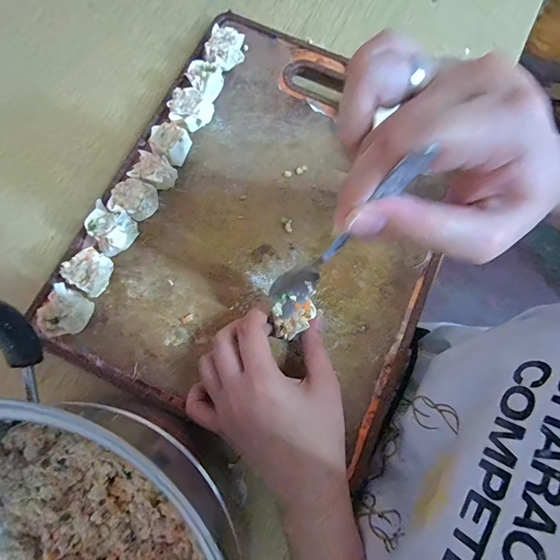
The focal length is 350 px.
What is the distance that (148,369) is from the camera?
0.29m

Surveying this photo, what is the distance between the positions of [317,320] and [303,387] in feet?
0.19

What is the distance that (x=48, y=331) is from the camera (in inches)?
11.03

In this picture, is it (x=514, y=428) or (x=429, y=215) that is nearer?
(x=429, y=215)

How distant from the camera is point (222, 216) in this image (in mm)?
320

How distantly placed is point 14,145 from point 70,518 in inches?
13.32

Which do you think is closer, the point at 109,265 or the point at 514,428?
the point at 514,428

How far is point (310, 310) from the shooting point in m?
0.28

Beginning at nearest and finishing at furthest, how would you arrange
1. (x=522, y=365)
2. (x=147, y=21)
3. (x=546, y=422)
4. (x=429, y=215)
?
(x=429, y=215), (x=546, y=422), (x=522, y=365), (x=147, y=21)

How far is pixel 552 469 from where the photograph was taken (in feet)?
0.58

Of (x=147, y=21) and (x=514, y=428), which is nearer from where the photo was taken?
(x=514, y=428)

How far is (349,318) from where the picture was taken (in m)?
0.30

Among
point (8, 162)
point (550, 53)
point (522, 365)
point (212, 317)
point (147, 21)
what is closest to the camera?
point (522, 365)

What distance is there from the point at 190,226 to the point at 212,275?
0.05 metres

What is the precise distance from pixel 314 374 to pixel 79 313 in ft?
0.63

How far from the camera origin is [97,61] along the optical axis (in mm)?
377

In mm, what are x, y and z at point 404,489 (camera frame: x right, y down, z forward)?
(92, 155, 261)

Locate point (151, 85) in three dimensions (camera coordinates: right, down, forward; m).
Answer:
(-0.133, -0.202, 0.365)

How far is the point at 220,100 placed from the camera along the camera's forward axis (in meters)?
0.35

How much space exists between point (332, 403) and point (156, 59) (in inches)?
15.04

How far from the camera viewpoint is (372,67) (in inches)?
5.48

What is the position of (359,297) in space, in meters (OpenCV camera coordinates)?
(0.069, 0.015, 0.306)

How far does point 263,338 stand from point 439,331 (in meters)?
0.21
